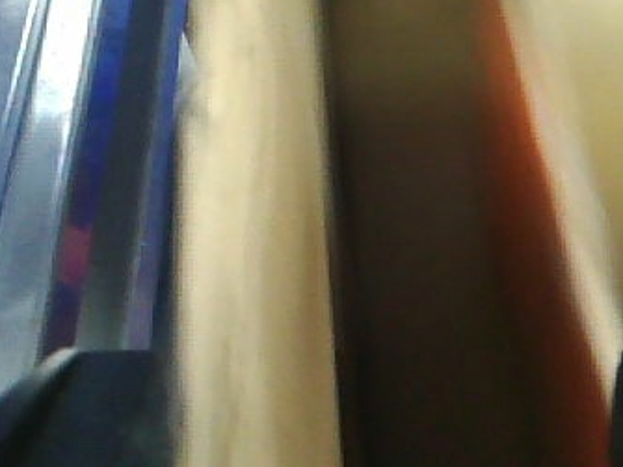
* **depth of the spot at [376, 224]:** 327 millimeters.
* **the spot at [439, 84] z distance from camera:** 344 millimeters.
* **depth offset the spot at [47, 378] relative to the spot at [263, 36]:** -35 millimeters.
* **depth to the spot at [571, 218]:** 229 millimeters.
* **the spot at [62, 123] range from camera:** 357 millimeters.
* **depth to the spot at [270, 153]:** 129 millimeters.
